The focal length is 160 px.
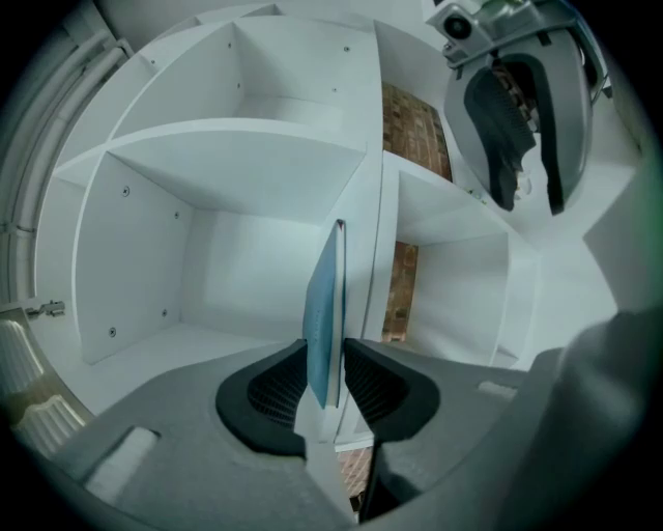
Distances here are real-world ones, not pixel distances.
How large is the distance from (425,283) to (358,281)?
1.057ft

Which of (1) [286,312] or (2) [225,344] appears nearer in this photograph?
(2) [225,344]

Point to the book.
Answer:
(322,311)

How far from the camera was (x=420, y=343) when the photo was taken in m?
0.321

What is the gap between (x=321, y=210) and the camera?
0.829 feet

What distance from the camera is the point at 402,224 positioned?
0.828 feet

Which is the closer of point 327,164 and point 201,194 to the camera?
point 327,164

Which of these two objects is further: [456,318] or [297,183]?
[456,318]

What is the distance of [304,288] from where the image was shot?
34.4 centimetres

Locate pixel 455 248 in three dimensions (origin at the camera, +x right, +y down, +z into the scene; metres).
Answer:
(0.261, -0.034, 0.273)

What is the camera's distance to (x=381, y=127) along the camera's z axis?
11.5 centimetres

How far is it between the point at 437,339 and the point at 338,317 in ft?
0.980

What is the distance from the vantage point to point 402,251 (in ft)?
1.559

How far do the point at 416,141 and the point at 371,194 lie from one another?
27.92 inches

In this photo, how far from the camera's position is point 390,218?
11.5cm

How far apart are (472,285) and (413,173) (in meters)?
0.242

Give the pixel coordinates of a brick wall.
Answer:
(399, 114)

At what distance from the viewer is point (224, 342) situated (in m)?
0.253

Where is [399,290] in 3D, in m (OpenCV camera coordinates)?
(0.222, 0.084, 0.470)
